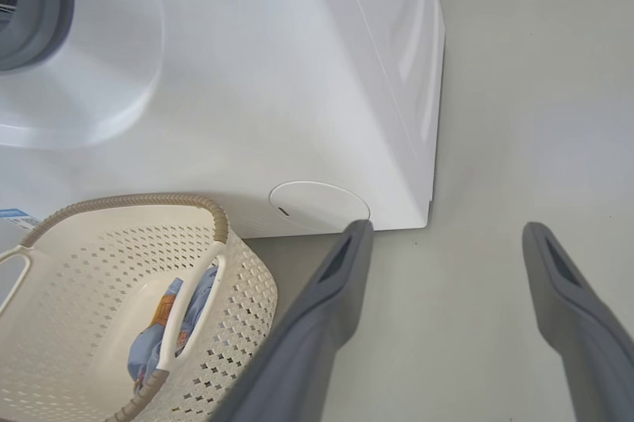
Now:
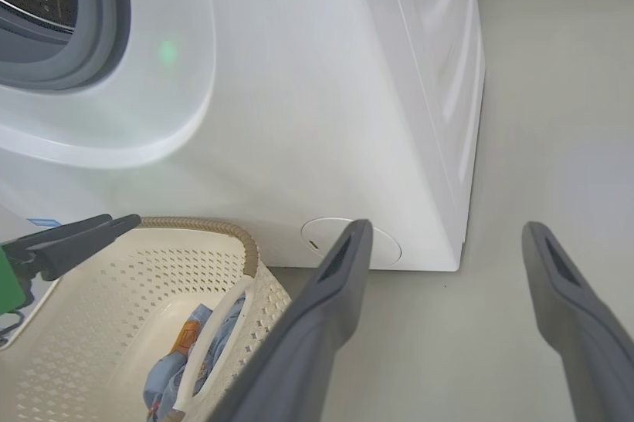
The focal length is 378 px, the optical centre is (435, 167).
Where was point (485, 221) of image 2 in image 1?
[450, 179]
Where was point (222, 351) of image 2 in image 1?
[199, 315]
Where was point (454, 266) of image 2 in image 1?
[422, 223]
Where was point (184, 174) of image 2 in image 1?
[144, 149]
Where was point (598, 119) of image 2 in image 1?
[554, 75]
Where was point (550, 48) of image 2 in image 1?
[508, 9]
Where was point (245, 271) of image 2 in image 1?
[216, 237]
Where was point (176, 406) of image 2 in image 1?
[159, 367]
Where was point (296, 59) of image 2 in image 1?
[243, 22]
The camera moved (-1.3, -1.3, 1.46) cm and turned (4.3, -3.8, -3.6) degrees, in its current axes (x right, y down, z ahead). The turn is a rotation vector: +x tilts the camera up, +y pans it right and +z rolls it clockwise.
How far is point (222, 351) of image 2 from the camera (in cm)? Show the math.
In image 1: (199, 315)
Lens distortion: too large to triangulate
Estimated depth ≈ 30.6 cm
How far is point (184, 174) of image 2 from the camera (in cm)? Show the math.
In image 1: (144, 149)
Lens distortion: too large to triangulate
Estimated depth ≈ 33.6 cm
